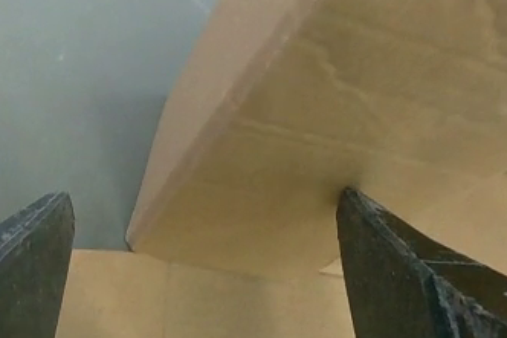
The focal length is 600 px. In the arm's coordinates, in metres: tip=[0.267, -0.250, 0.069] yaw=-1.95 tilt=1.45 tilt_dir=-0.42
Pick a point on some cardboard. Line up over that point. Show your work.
Cardboard: pixel (446, 9)
Spot straight below the gripper: (202, 203)
Offset right in the picture ≈ 0.014 m
Offset up in the picture ≈ 0.001 m
Picture right, in the arm's axes = (cos(yaw), sin(yaw)) = (cos(-1.95), sin(-1.95)) = (-0.370, -0.929)
Picture up, in the arm's axes = (-sin(yaw), cos(yaw)) = (0.929, -0.370)
Move = offset right · picture right + offset up · picture up = 0.014 · (-0.370, -0.929) + 0.001 · (0.929, -0.370) = (-0.004, -0.013) m
Goal = tip + move = (0.267, -0.250) + (-0.004, -0.013) = (0.263, -0.263) m
Length of the move = √((-0.004)² + (-0.013)²) = 0.014 m
Lined up before moving (within 0.02 m)? 0.014 < 0.02, so yes
